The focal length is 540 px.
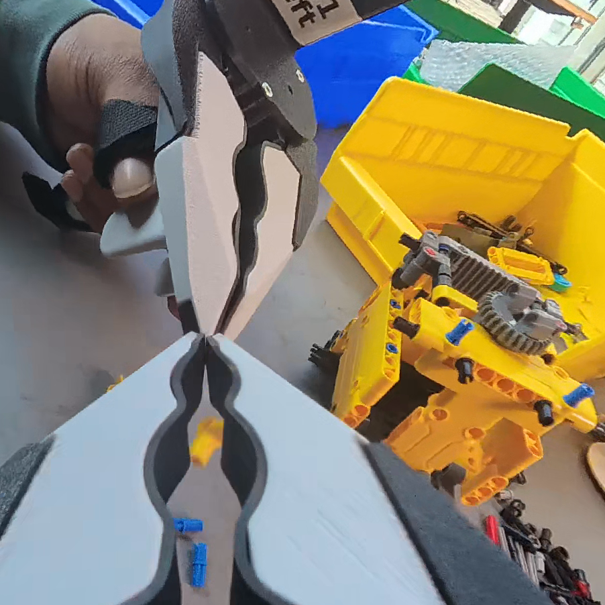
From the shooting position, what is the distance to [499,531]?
27.9cm

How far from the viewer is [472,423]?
0.697ft

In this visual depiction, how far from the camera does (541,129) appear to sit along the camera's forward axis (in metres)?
0.535

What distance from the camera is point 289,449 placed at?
0.302ft

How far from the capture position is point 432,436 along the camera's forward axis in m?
0.219

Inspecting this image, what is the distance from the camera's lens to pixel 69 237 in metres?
0.286

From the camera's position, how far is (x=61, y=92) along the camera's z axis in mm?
249

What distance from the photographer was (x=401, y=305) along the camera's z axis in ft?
0.832

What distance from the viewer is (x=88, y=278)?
27.1cm
